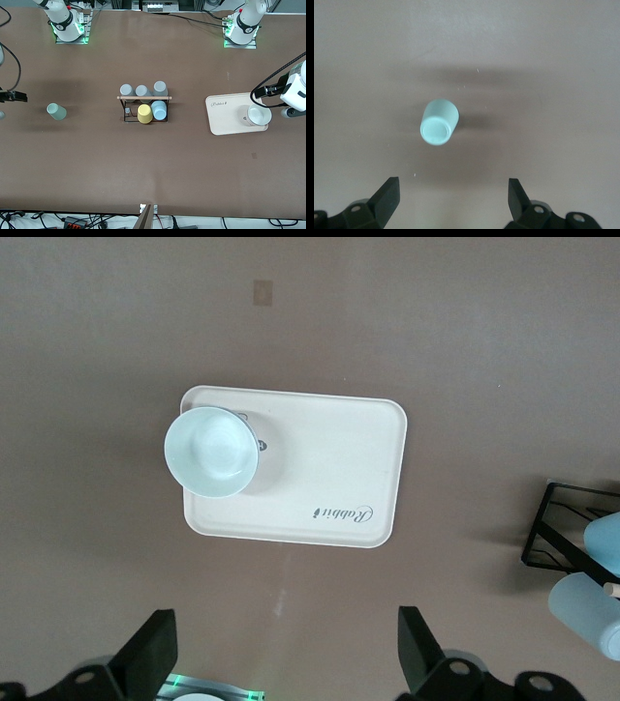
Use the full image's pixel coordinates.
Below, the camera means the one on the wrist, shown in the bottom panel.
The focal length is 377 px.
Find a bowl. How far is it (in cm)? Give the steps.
Position in the image: (212, 453)
Edges: (164, 452), (258, 452)
Size in the image = 258 - 164 = 94 px
True size ≈ 11.9 cm
Distance from the camera = focal length * true size / size in the image = 377 * 11.9 / 94 = 47.7 cm
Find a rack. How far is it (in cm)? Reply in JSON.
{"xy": [544, 527], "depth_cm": 52.6}
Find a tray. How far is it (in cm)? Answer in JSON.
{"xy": [328, 469], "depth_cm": 53.4}
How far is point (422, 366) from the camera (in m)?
0.489
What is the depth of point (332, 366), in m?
0.493
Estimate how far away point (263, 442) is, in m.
0.525
